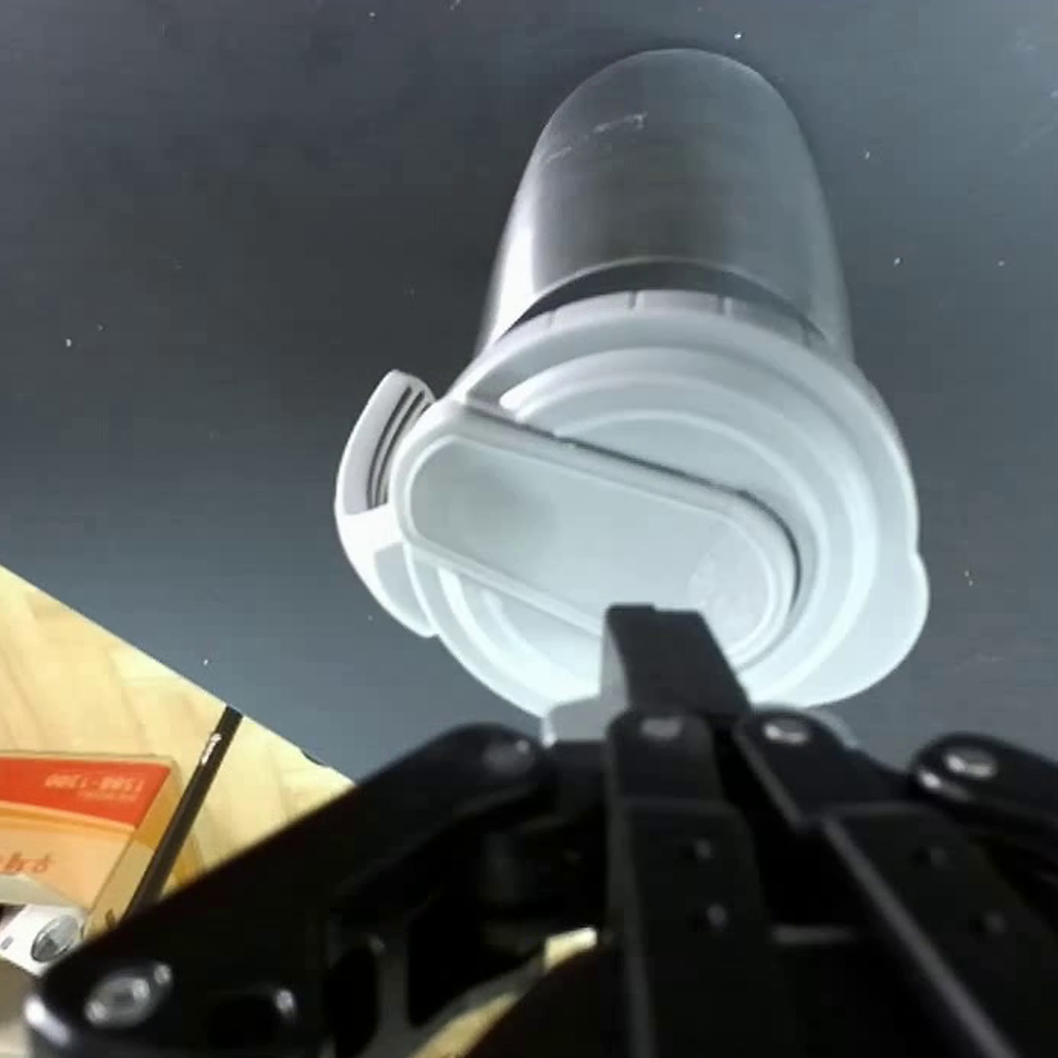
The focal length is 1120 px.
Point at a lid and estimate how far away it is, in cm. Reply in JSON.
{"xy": [653, 462], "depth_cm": 18.3}
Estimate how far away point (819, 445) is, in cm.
17.7
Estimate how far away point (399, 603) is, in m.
0.231
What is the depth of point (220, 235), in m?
0.431
